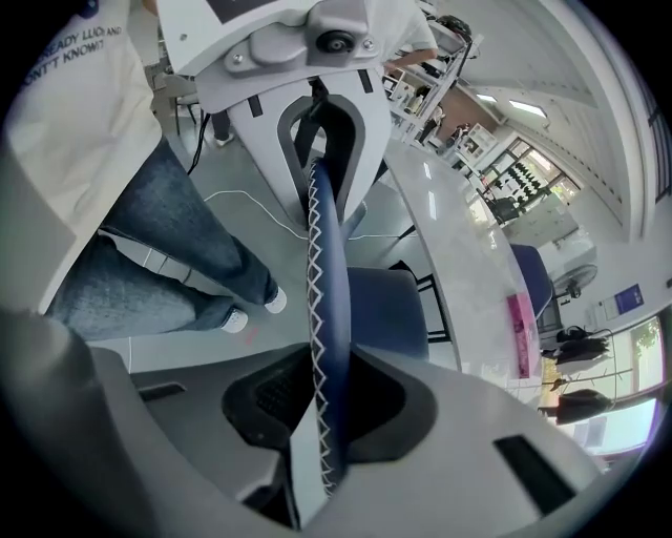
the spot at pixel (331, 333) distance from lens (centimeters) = 8.3
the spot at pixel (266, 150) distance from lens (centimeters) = 7.8
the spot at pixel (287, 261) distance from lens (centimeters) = 103.3
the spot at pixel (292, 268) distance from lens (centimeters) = 102.4
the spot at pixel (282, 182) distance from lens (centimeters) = 9.3
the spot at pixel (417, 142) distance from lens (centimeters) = 385.6
